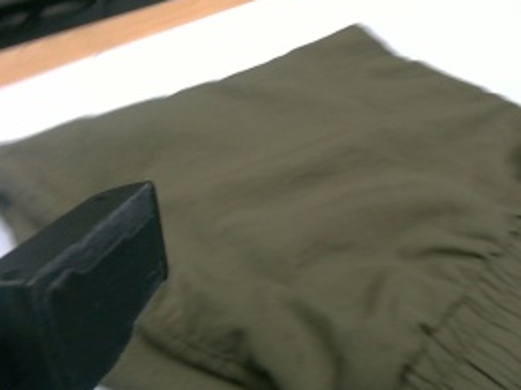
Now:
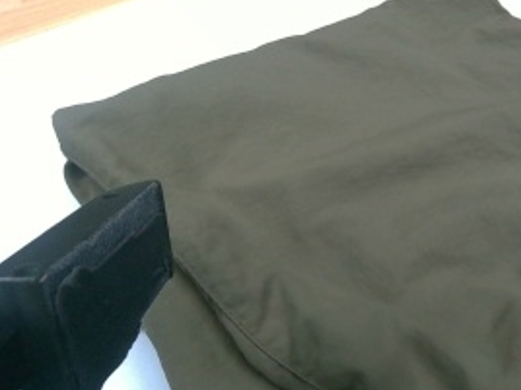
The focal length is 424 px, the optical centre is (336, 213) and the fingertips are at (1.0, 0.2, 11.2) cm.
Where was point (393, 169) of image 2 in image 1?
[289, 179]
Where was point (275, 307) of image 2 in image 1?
[173, 288]
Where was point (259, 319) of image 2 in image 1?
[158, 299]
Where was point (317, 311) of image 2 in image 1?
[213, 290]
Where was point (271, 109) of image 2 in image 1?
[184, 139]
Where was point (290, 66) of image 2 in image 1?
[204, 105]
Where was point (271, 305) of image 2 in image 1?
[170, 287]
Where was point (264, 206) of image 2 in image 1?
[176, 216]
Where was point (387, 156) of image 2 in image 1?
[285, 169]
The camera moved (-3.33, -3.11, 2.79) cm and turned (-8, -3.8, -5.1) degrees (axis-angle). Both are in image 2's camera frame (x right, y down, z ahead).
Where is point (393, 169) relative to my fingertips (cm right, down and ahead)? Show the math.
In image 1: (289, 179)
Lens distortion: small
With the camera's turn undone = (289, 179) rotated by (8, 3.8, 5.1) degrees = (323, 116)
Shift in x = 323 − 393 = -70 px
Pixels from centre = 323 − 336 = -13 px
Depth = (focal length × move right − pixels from centre × move ahead) ÷ shift = (424 × (-3.33) − (-13) × 2.79) ÷ (-70) = (-1411.92 − (-36.27)) ÷ (-70) = -1375.65 ÷ (-70) = 19.7 cm
Right of the camera = (x − centre x) × depth ÷ focal length = (393 − 336) × 19.7 ÷ 424 = 2.6 cm
Down from the camera = (y − centre y) × depth ÷ focal length = (169 − 213) × 19.7 ÷ 424 = -2.0 cm
Offset = (right, down, depth) − fingertips = (2.6, -2.0, 19.7) − (1.0, 0.2, 11.2) = (1.6, -2.2, 8.5) cm
Between the fingers? no
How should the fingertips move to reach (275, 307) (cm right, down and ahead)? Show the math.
In image 1: (173, 288)
Lens distortion: small
With the camera's turn undone = (173, 288) rotated by (8, 3.8, 5.1) degrees = (203, 214)
Shift in y = 214 − 307 = -93 px
Pixels from centre = 214 − 213 = 1 px
Depth = (focal length × move down − pixels from centre × move ahead) ÷ shift = (424 × (-3.11) − 1 × 2.79) ÷ (-93) = (-1318.64 − 2.79) ÷ (-93) = -1321.43 ÷ (-93) = 14.2 cm
Right of the camera = (x − centre x) × depth ÷ focal length = (275 − 336) × 14.2 ÷ 424 = -2.0 cm
Down from the camera = (y − centre y) × depth ÷ focal length = (307 − 213) × 14.2 ÷ 424 = 3.1 cm
Offset = (right, down, depth) − fingertips = (-2.0, 3.1, 14.2) − (1.0, 0.2, 11.2) = (-3.0, 2.9, 3.0) cm
Between the fingers? no
